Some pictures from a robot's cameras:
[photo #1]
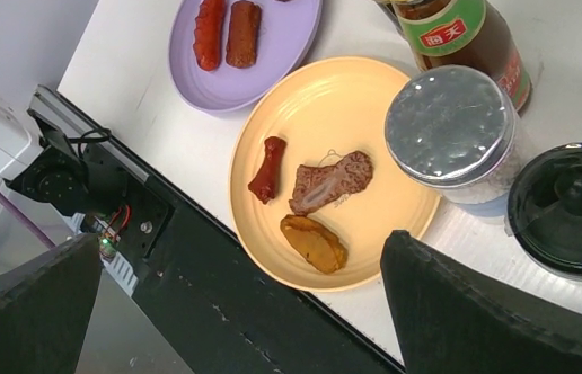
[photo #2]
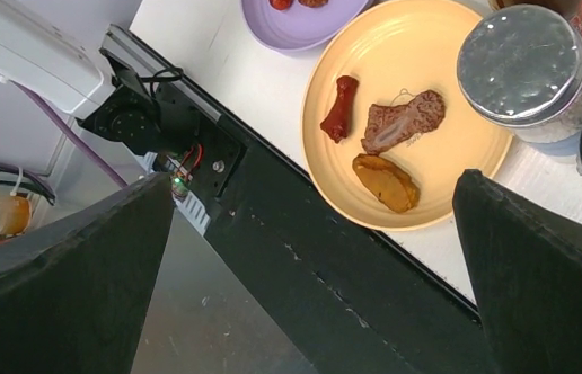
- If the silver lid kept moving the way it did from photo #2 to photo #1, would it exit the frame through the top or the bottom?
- The bottom
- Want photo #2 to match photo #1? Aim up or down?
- Up
